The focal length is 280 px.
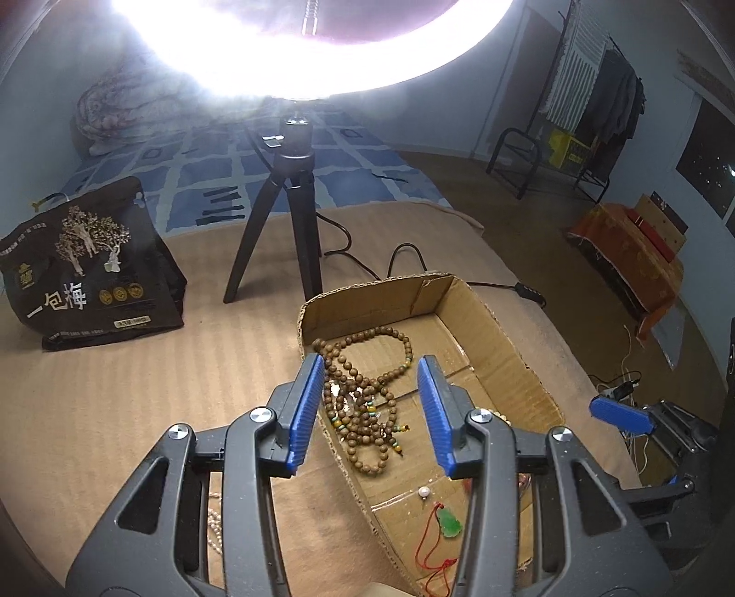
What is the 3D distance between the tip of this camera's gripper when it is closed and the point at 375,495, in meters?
0.136

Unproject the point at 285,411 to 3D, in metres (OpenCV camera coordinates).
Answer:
(-0.026, 0.039, 0.082)

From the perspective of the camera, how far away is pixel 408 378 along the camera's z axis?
25.4cm

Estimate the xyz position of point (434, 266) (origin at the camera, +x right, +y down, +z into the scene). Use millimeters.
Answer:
(91, -32, 382)

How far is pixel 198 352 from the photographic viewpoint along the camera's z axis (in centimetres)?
23.6

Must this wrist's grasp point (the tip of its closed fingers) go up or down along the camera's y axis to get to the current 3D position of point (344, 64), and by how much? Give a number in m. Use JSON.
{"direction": "up", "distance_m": 0.173}

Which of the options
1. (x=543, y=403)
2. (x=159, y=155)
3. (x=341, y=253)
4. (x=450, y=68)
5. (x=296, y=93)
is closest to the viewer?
(x=296, y=93)

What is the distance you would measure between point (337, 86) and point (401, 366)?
234 mm

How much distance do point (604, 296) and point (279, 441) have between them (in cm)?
152.6

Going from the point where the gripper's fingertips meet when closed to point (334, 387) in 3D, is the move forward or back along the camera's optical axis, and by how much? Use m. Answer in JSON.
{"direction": "forward", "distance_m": 0.101}

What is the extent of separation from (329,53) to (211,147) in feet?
2.044

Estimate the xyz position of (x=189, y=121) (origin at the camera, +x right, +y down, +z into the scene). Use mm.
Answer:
(-558, -524, 633)

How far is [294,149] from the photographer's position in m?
0.181

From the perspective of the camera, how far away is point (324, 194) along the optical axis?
476mm

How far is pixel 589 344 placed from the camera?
0.797m

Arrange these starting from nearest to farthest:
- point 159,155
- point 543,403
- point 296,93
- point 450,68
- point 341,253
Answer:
1. point 296,93
2. point 543,403
3. point 341,253
4. point 159,155
5. point 450,68

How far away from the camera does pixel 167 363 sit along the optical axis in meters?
0.219

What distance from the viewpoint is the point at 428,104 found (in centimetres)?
142.7

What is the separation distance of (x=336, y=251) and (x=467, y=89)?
1.751m

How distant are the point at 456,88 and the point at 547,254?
1.155m

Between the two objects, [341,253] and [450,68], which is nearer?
[341,253]

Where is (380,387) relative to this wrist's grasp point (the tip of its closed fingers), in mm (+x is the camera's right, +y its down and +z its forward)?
(11, 52, 108)

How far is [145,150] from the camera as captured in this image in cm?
53.6

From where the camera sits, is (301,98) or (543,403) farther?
(543,403)

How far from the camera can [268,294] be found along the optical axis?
0.301 meters

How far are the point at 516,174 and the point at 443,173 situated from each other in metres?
0.726

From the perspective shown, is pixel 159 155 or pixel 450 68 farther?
pixel 450 68
